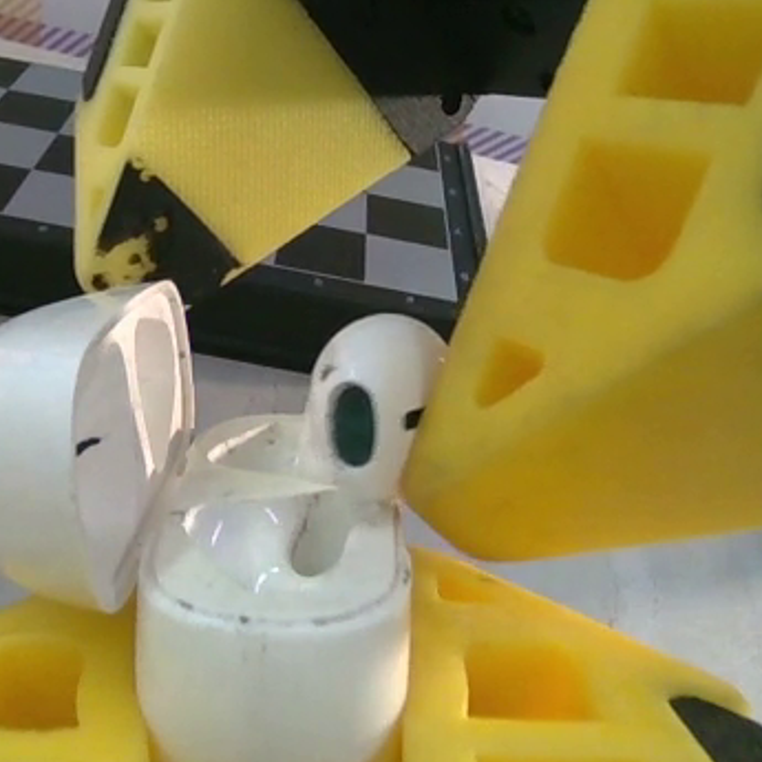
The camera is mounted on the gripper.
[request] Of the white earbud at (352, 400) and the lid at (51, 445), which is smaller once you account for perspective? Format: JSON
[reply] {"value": "white earbud"}
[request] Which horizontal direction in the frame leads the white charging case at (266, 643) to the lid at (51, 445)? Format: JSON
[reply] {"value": "left"}
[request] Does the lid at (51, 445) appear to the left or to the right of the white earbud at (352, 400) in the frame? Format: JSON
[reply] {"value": "left"}
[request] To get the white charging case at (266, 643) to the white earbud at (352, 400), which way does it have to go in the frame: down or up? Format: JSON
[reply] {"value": "up"}
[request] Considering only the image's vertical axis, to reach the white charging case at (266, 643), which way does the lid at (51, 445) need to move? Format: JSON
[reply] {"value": "down"}
